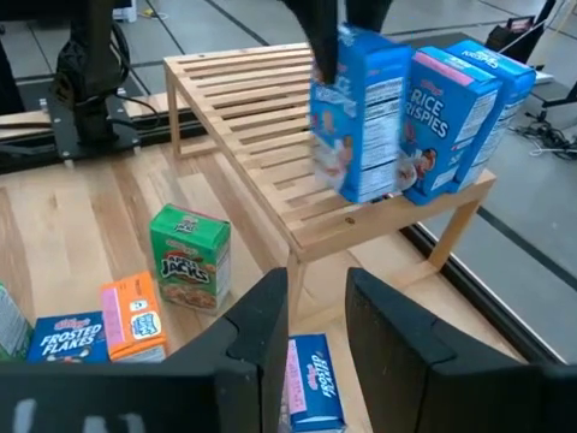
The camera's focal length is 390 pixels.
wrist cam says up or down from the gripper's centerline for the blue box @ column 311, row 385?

Down

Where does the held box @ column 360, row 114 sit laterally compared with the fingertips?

Right: 1.9 in

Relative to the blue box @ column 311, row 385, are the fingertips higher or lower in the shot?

Higher

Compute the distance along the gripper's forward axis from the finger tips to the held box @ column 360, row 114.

Approx. 8.1 in

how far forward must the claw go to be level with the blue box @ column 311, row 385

Approx. 4.9 in

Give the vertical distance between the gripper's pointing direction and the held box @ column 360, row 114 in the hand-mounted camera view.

Up: 1.1 in

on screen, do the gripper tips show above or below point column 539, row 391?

Above

